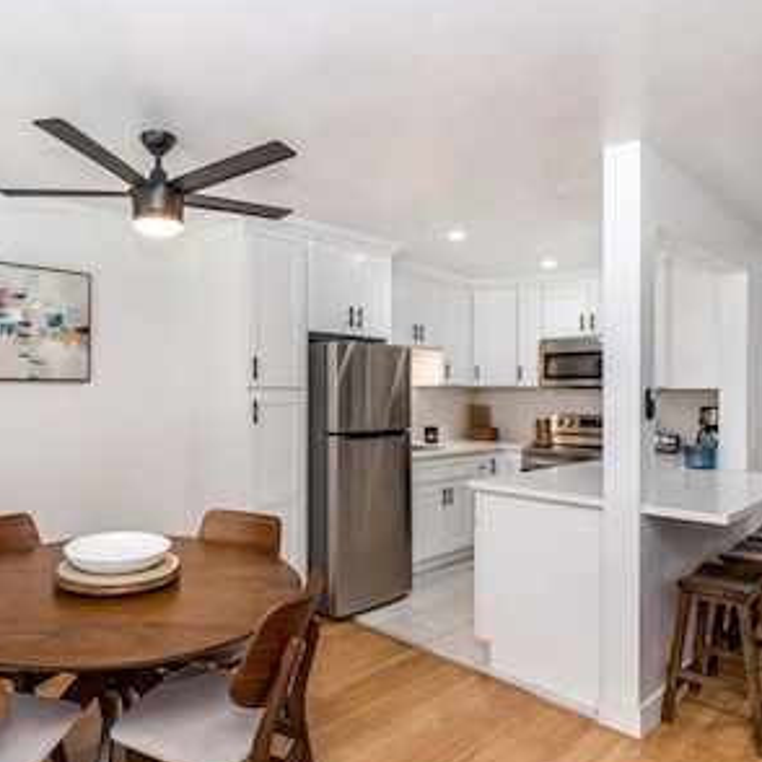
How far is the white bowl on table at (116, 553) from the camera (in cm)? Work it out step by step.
Edges: (62, 553), (170, 553)
Physical size ≈ 34.8 cm
Size in the image = 170 − 62 = 108 px
Focal length ≈ 650 px
Depth = focal length × physical size ÷ size in the image = 650 × 34.8 ÷ 108 = 209.4 cm
